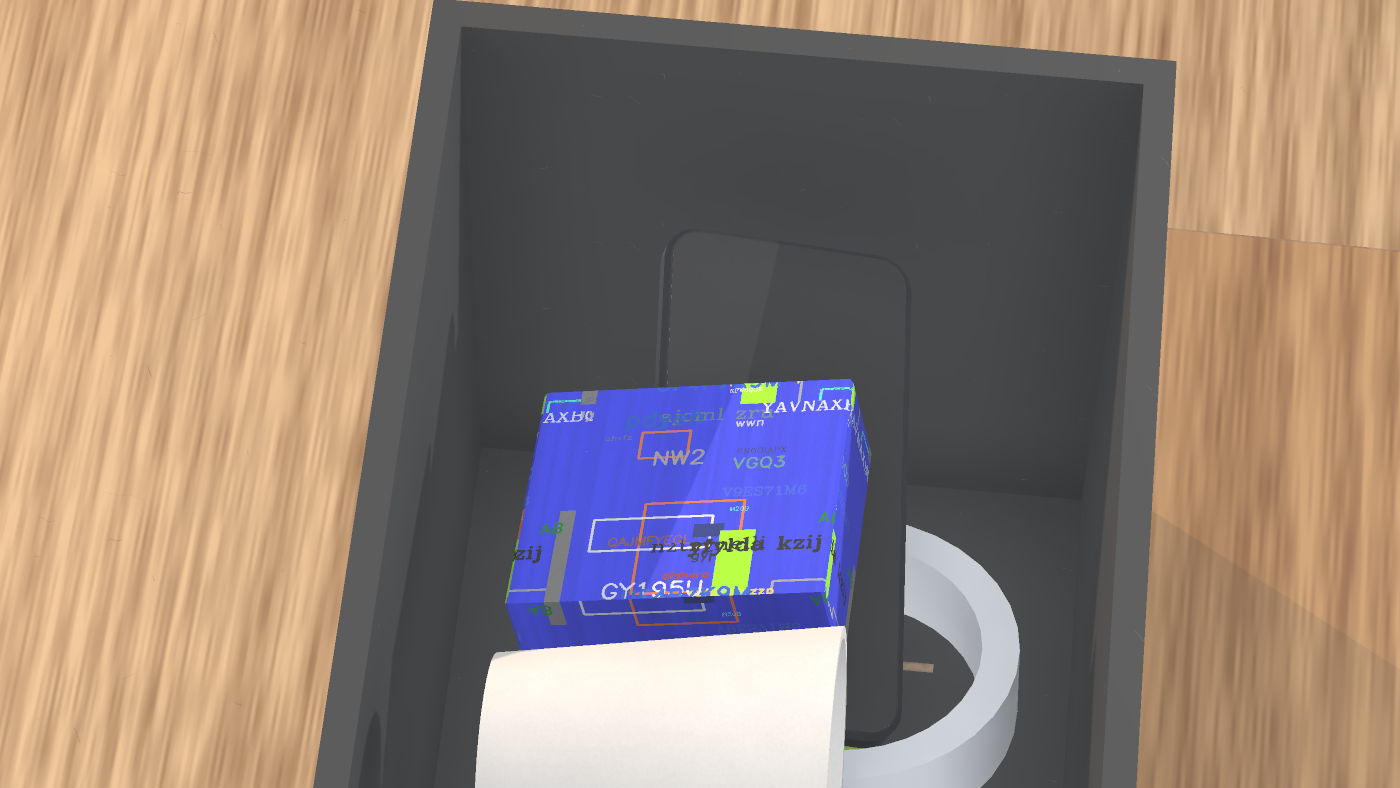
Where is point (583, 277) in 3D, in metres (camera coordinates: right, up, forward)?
(-0.034, 0.034, 1.450)

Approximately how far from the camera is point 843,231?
141.7 centimetres

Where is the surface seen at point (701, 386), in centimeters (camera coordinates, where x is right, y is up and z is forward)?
(0.0, 0.2, 134.6)

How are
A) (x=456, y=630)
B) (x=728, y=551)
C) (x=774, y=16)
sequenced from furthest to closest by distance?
(x=774, y=16) → (x=456, y=630) → (x=728, y=551)

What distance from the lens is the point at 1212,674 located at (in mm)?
1500

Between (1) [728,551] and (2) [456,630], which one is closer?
(1) [728,551]

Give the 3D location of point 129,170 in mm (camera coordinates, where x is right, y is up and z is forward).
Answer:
(-295, 115, 2605)

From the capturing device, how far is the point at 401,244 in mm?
1314

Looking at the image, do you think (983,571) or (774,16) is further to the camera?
(774,16)

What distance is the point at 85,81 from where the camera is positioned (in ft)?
8.643

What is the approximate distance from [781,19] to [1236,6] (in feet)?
0.791

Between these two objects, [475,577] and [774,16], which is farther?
[774,16]

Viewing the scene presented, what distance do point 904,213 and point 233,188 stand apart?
1.231 m

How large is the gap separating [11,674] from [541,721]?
1.237m

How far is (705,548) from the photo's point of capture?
51.40 inches

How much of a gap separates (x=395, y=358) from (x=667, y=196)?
0.466 feet

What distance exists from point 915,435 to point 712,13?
1.178 metres

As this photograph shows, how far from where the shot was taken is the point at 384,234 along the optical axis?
8.484 ft

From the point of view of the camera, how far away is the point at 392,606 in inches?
51.25

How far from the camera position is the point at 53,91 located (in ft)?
8.632

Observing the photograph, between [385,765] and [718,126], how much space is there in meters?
0.200

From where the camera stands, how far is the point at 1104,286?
1.428 m

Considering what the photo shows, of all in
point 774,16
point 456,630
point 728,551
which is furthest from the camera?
point 774,16
